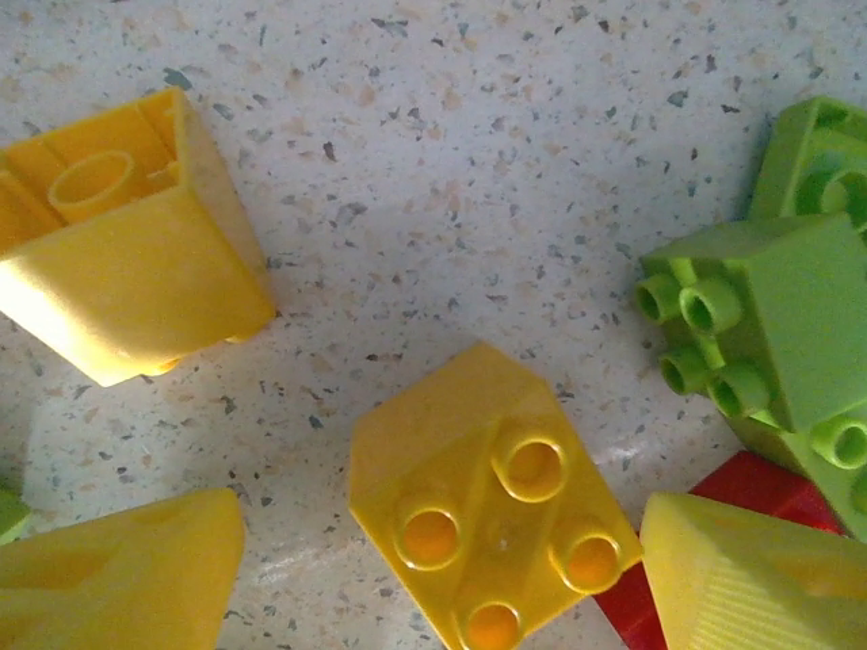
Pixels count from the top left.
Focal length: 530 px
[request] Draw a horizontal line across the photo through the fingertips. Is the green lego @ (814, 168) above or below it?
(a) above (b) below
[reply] a
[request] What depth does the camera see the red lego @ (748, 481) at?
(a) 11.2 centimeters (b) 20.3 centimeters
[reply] a
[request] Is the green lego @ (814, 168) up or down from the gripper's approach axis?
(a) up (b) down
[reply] a
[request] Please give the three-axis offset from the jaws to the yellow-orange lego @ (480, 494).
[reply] right 0.6 centimeters / up 1.7 centimeters / back 1.1 centimeters
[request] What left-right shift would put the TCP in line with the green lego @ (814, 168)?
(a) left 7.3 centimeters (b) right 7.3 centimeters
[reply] b
